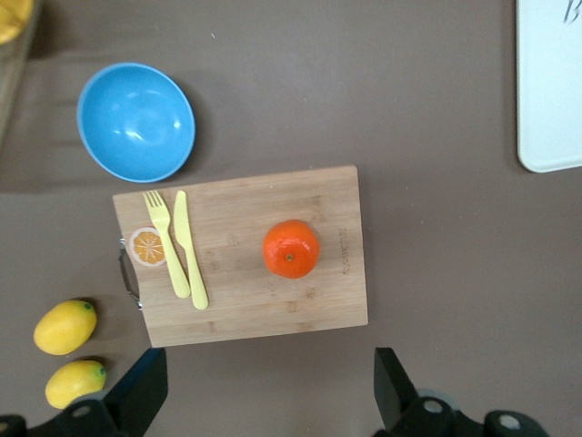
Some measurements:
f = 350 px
* **more distant: the orange at (291, 248) or the spot at pixel (357, 321):** The spot at pixel (357, 321)
* **the wooden cutting board at (273, 309) ↔ the spot at pixel (170, 293) distance:** 5.9 in
* **distance from camera to the spot at pixel (170, 293):** 20.0 in
* **the orange at (291, 248) / the spot at pixel (238, 253) distance:** 3.8 in
* **the spot at pixel (389, 101) depth estimate:** 17.8 in
* **the wooden cutting board at (273, 309) camera depth:** 20.3 in
* **viewer distance to the spot at pixel (84, 299):** 20.6 in
